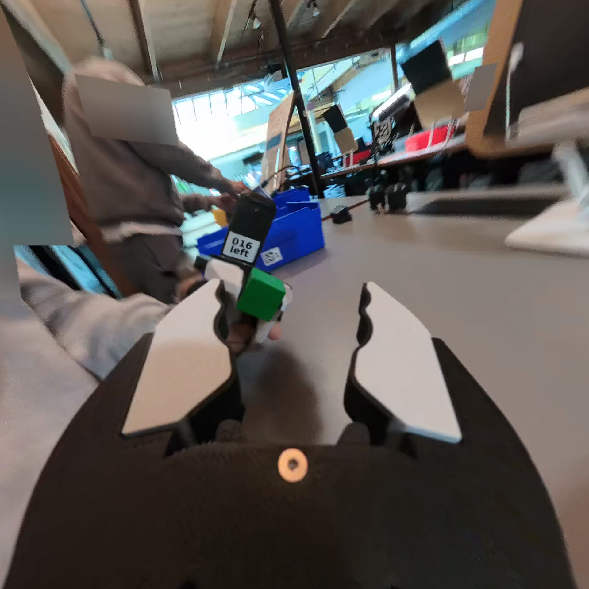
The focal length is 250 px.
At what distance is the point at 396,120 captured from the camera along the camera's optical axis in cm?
272.2

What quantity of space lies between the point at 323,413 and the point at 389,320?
143 mm

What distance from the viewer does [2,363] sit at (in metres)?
0.257

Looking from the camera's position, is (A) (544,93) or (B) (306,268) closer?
(A) (544,93)

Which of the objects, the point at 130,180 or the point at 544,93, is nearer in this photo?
the point at 544,93

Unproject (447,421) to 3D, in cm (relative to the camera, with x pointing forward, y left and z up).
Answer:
(6.3, -3.9, -3.2)

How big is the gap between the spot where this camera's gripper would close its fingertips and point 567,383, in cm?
20.4

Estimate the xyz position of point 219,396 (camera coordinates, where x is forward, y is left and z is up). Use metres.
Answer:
(0.068, 0.021, -0.028)

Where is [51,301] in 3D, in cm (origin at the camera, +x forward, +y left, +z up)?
(34.6, 34.0, -1.0)

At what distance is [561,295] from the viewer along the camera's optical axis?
0.241m

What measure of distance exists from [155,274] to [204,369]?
103.3cm

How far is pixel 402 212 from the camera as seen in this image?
0.639 meters

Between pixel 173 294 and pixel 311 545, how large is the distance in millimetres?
1088

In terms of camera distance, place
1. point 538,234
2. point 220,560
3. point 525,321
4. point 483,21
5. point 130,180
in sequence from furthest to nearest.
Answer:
point 483,21 > point 130,180 > point 538,234 > point 525,321 > point 220,560

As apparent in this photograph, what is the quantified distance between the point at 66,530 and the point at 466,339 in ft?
0.903

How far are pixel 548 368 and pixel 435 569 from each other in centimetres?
22.3

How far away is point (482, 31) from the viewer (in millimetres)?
4889

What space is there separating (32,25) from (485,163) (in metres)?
4.817

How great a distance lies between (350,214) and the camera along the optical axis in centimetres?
80.1

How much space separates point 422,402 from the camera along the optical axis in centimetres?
6.8

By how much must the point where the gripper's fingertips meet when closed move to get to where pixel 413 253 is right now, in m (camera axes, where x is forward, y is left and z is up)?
(0.272, -0.201, 0.062)

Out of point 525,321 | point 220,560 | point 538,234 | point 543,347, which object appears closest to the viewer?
point 220,560

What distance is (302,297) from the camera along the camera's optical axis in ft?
1.320

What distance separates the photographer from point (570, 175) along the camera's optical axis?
12.36 inches

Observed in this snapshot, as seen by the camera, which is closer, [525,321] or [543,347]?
[543,347]

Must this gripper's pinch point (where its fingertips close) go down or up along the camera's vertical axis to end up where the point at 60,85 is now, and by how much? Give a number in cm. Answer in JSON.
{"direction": "up", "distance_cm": 324.8}

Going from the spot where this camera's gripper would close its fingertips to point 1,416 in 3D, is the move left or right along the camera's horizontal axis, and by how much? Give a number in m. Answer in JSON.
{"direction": "left", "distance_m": 0.277}
